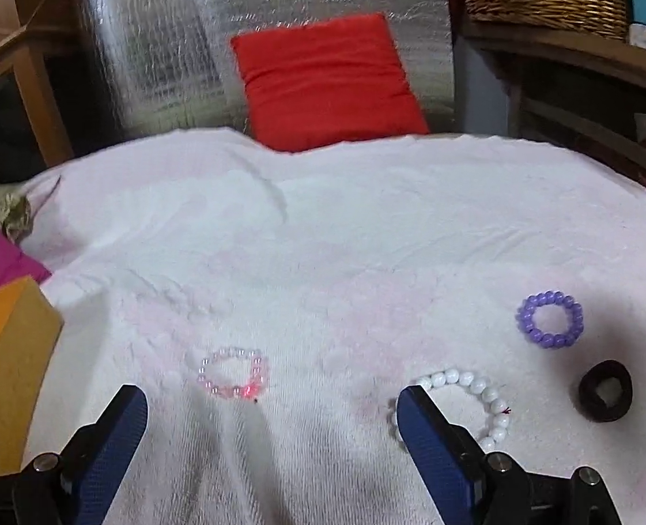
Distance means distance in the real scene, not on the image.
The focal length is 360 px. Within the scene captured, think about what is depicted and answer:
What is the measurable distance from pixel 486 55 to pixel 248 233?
102.4 cm

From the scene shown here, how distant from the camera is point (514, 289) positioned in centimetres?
25.5

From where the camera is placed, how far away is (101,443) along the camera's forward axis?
0.226 ft

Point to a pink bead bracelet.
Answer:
(234, 373)

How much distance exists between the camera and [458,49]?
895 millimetres

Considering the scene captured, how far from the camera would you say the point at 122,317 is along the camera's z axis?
0.900 ft

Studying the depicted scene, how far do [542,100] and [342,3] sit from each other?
2.175 ft

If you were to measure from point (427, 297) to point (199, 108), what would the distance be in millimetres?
888

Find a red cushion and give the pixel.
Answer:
(328, 78)

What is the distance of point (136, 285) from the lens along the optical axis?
1.032 ft

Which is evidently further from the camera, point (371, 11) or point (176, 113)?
point (176, 113)

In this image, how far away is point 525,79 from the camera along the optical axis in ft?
2.943

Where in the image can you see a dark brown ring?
[605,390]

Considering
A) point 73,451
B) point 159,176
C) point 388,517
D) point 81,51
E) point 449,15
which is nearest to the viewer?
point 73,451

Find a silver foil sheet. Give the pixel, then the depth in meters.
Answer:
(184, 26), 0.737 meters

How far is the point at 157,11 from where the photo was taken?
689 millimetres

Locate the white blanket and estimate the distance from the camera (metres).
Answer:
[328,245], 0.336 metres

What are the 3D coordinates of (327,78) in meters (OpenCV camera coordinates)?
(0.024, -0.426, 0.743)

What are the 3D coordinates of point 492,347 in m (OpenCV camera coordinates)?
(0.117, 0.054, 0.216)

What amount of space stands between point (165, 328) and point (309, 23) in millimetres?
885

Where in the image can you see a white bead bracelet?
(472, 406)

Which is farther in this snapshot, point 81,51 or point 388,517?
point 81,51

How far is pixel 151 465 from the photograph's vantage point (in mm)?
165
